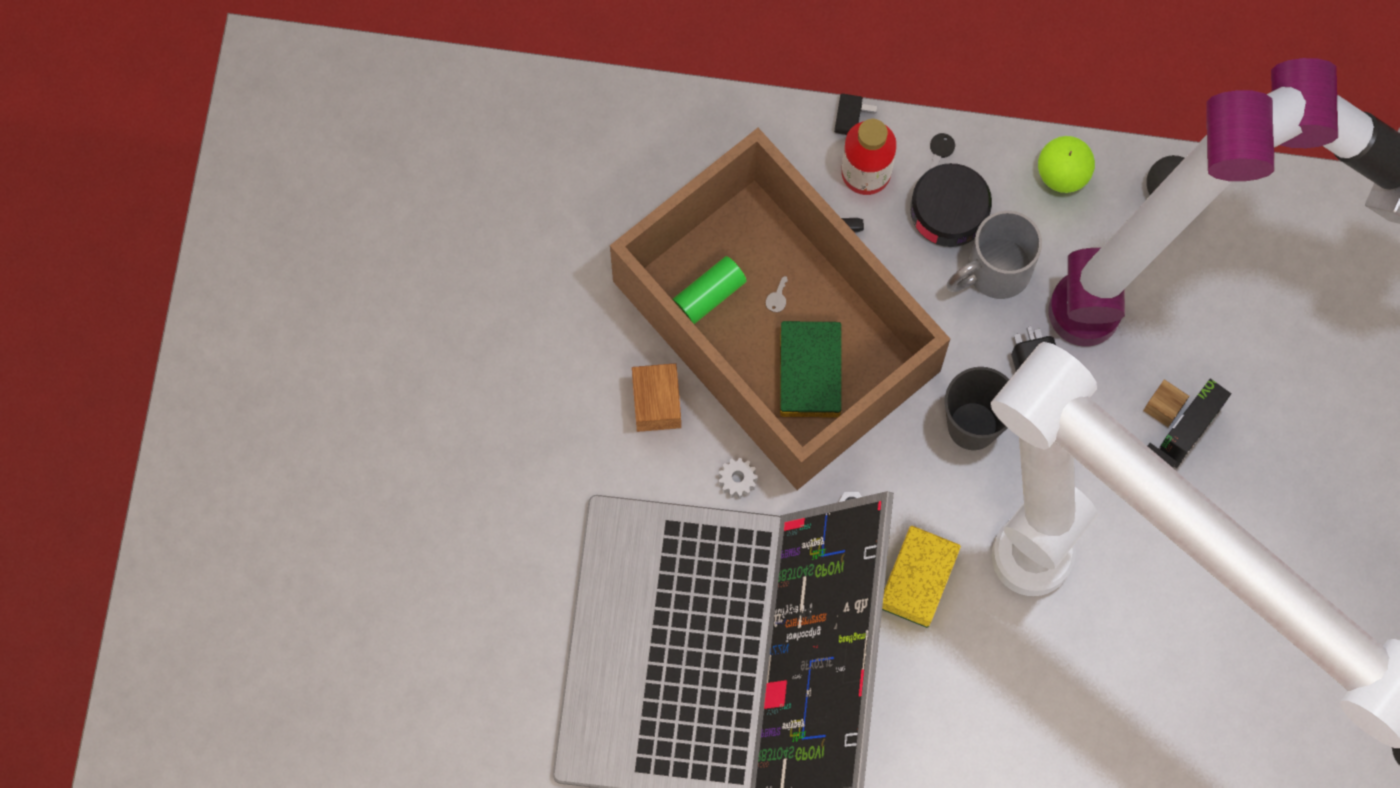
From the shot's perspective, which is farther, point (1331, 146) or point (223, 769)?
point (223, 769)

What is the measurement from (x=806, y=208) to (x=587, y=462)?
1.147 ft

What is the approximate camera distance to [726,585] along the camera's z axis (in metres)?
2.91

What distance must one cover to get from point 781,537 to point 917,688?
0.21 metres

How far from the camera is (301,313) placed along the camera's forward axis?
2998 mm

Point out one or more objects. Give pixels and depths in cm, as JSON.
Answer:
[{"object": "cube", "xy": [1166, 403], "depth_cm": 294.0}]

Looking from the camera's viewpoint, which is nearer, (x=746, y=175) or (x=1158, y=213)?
(x=1158, y=213)

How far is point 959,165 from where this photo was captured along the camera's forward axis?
3.01m

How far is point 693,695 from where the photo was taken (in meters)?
2.88

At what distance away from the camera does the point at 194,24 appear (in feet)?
12.96

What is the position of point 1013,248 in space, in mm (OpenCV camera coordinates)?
(334, -155, 3015)

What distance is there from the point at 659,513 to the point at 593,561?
0.09 m

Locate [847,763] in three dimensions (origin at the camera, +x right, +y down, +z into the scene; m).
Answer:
(0.142, 0.355, 2.720)

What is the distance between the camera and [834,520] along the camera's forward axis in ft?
9.32

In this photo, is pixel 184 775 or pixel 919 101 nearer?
pixel 184 775

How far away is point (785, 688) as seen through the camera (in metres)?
2.84

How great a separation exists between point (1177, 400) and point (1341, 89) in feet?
3.76

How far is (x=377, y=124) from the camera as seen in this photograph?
3056 mm
